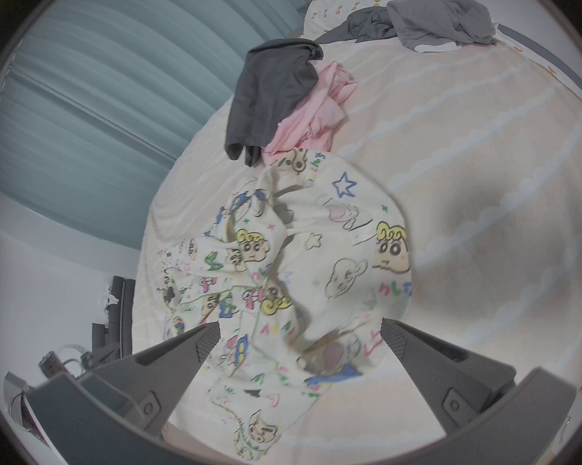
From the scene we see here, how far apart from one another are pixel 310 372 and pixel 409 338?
0.07 metres

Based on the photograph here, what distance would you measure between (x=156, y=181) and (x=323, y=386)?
6.302 ft

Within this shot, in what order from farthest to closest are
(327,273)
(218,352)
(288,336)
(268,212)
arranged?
(218,352) > (268,212) > (327,273) > (288,336)

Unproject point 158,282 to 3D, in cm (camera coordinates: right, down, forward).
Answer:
(-46.7, 17.0, 49.4)

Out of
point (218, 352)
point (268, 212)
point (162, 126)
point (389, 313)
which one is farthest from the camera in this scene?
point (162, 126)

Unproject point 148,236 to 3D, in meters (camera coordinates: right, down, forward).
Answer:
(-0.846, 0.019, 0.839)

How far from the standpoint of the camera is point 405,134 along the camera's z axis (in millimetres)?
161

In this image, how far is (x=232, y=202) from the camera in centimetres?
24.5

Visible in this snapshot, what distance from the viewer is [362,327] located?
126 millimetres

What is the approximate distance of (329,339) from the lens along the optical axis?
135 millimetres

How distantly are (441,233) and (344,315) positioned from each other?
113 millimetres

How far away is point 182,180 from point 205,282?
623 millimetres

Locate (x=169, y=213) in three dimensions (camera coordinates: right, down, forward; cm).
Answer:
(-52.5, -8.5, 64.6)

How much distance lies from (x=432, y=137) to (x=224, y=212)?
28.9 centimetres

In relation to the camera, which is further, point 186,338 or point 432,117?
point 432,117

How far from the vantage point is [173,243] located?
482 millimetres

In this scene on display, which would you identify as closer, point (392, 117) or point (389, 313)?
point (389, 313)

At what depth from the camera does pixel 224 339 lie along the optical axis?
225 mm

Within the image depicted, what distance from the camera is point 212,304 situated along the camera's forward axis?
25.3cm

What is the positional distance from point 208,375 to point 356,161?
395 millimetres

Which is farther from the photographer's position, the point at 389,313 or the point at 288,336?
the point at 288,336

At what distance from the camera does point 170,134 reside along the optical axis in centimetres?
110.1

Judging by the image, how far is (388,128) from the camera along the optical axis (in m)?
0.18
